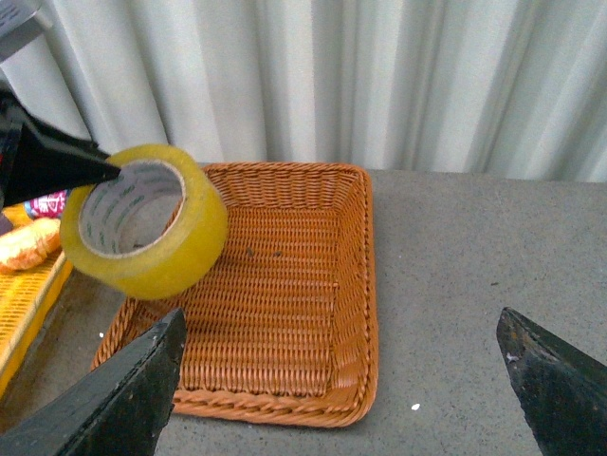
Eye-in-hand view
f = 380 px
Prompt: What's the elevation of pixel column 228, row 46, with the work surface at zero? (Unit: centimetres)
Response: 20.5

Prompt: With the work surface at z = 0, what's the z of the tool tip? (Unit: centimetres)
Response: 27.4

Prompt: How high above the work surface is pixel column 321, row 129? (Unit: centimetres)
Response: 7.3

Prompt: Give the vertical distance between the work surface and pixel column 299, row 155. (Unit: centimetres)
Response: 2.0

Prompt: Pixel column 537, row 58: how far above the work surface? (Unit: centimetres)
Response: 17.5

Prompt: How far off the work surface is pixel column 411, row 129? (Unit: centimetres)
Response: 6.2

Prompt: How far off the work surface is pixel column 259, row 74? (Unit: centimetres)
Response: 15.5

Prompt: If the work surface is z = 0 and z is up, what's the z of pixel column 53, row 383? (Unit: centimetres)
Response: 0.0

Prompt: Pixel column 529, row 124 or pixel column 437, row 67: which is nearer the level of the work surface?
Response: pixel column 529, row 124

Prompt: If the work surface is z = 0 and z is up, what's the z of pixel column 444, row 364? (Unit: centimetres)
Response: 0.0

